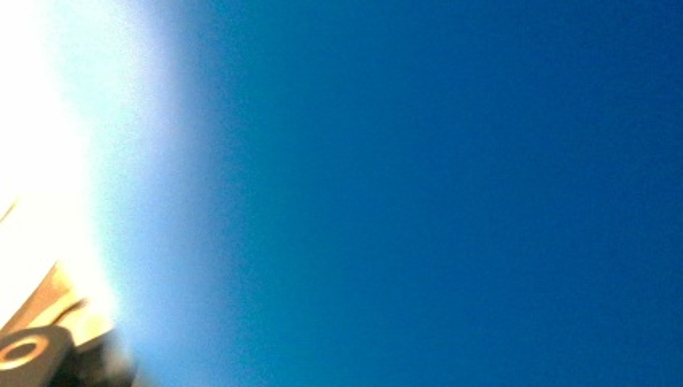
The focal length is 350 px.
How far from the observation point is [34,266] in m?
0.27
